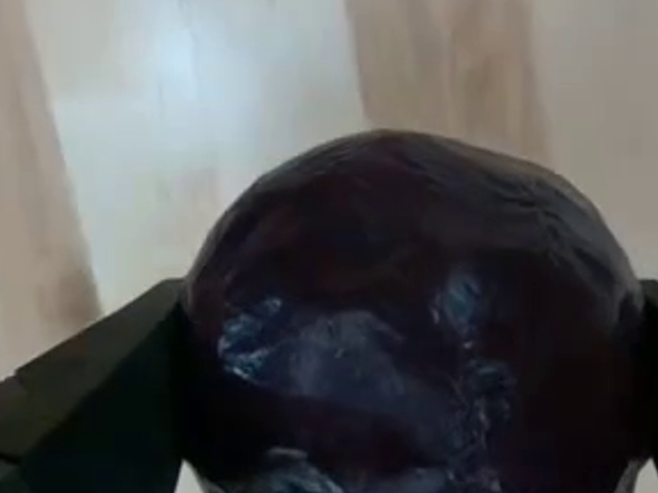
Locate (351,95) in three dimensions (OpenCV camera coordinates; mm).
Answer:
(6, -40, 195)

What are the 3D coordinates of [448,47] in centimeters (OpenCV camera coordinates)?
(3.1, -5.2, 18.9)

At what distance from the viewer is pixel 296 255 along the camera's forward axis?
3.54 inches

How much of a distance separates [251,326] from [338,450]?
17 millimetres

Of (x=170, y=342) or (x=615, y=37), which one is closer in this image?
(x=170, y=342)

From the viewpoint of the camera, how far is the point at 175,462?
0.10 meters

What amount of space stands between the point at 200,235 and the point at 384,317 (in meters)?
0.13

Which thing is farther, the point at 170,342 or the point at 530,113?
the point at 530,113

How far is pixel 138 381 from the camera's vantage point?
83 mm

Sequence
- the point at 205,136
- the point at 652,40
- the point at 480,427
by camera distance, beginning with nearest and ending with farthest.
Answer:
the point at 480,427 < the point at 652,40 < the point at 205,136

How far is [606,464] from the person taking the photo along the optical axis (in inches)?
3.55

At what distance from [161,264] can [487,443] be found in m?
0.15

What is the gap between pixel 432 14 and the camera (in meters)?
0.19

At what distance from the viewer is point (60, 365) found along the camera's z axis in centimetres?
7.9

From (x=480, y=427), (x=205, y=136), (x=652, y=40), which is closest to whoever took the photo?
(x=480, y=427)

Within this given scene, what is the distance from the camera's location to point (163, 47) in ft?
0.65

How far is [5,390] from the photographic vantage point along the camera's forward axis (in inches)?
2.90

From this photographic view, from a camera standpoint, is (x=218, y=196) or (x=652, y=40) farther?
(x=218, y=196)

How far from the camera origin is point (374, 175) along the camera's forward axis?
0.09 metres

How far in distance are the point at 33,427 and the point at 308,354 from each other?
0.03m

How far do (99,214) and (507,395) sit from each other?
6.14 inches

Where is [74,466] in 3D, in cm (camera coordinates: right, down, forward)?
(-2.3, 2.0, 7.0)
